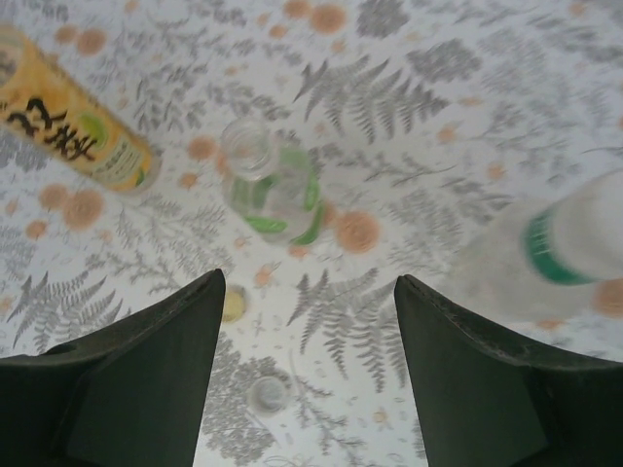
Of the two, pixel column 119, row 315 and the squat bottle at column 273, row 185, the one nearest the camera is the squat bottle at column 273, row 185.
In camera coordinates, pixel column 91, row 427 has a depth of 63 millimetres.
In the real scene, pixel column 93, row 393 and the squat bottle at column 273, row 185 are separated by 189 millimetres, point to point.
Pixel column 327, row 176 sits 378 millimetres from the camera.
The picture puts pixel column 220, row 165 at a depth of 398 millimetres.
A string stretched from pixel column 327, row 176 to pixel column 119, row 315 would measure 244 millimetres.
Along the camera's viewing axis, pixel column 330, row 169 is 380 millimetres out.
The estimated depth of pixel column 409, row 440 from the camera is 307 millimetres.
